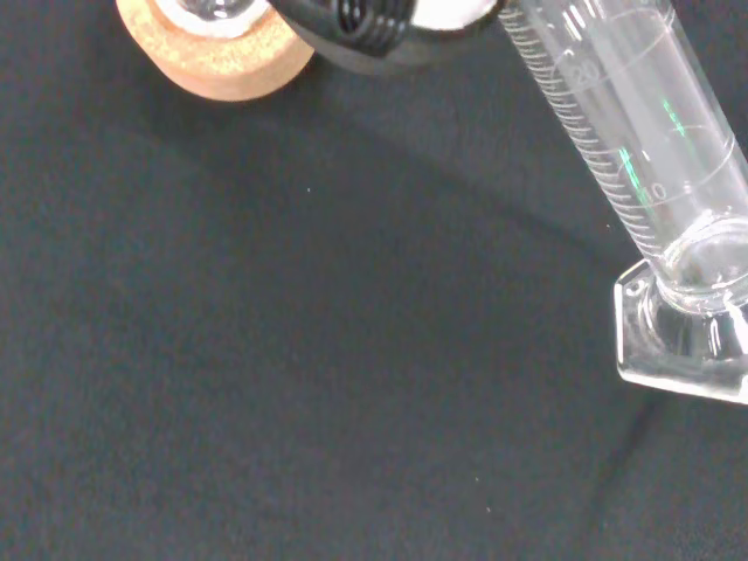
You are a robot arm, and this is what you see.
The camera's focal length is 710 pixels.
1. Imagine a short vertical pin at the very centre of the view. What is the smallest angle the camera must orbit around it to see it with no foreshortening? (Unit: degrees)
86
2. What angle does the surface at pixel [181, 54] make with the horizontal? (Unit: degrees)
5
